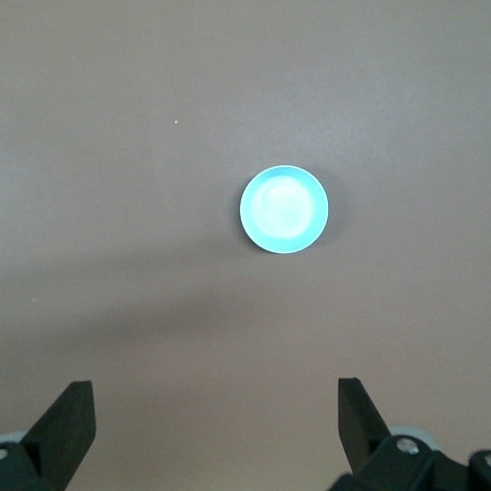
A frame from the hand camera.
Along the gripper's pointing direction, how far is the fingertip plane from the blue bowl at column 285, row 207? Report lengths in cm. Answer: 43.4
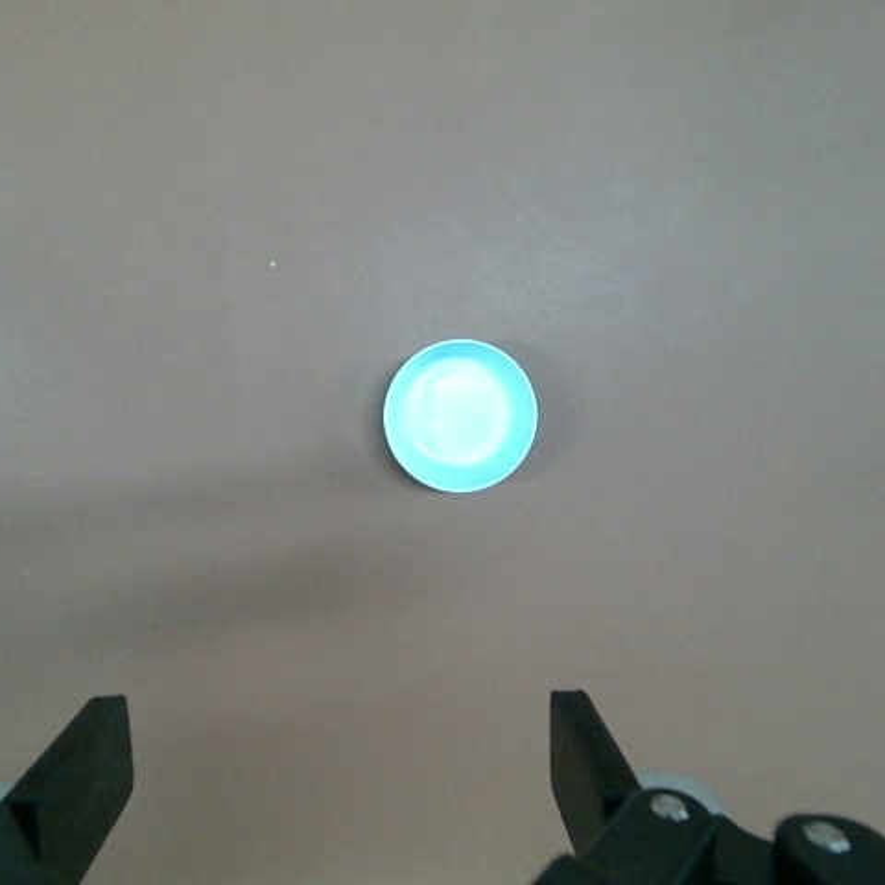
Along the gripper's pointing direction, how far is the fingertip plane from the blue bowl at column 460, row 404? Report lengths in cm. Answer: 42.7
